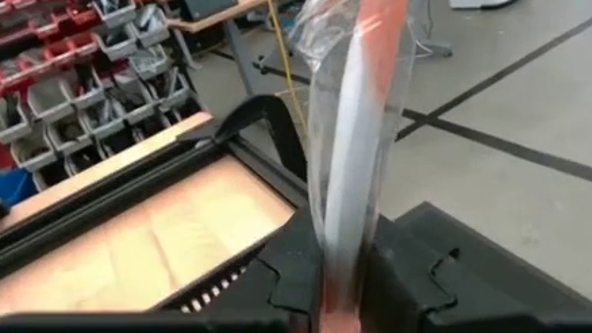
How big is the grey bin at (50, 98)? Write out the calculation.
True span ≈ 18.4 cm
Edges: (29, 108), (70, 92)
Apparent span = √((70 - 29)² + (108 - 92)²) = 44 px
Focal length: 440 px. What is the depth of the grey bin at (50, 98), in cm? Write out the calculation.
Distance = focal length · true span / apparent span = 440 · 18.4 / 44 = 184.0 cm
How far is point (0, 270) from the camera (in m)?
0.44
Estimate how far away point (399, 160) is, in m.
1.94
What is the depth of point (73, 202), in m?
0.50
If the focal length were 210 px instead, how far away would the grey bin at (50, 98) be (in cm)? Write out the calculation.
Distance = focal length · true span / apparent span = 210 · 18.4 / 44 = 87.8 cm
